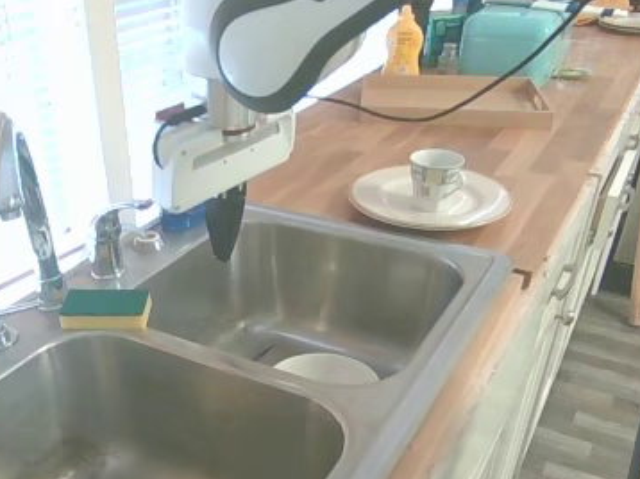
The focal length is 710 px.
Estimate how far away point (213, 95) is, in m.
0.686
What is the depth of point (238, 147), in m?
0.754
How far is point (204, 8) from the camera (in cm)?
64.2
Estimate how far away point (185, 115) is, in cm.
69.0
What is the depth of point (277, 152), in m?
0.807
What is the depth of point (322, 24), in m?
0.532
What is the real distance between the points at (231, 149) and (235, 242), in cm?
12.0
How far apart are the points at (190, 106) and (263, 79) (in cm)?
16.5
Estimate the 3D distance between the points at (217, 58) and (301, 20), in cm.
7.8
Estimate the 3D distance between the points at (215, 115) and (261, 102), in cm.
12.6
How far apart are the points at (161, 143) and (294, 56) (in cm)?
18.0
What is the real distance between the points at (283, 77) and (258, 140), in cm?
21.6
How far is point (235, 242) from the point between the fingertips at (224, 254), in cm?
2.3
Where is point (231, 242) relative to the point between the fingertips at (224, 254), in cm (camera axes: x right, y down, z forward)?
0.9, -1.3, -1.7
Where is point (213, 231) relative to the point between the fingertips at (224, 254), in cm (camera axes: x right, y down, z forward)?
-1.2, -2.3, -2.8
